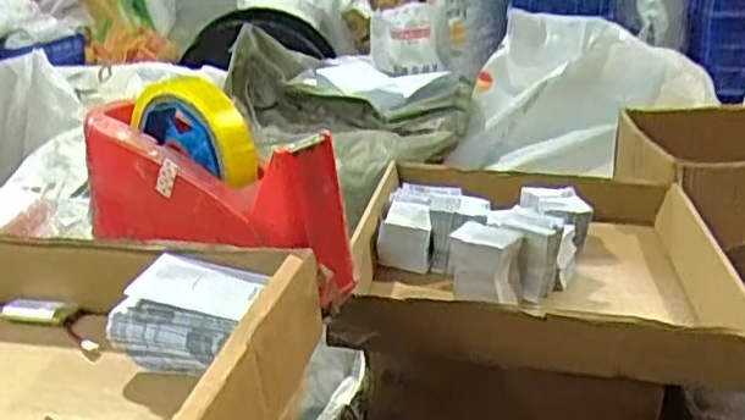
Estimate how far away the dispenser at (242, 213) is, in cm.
48.7
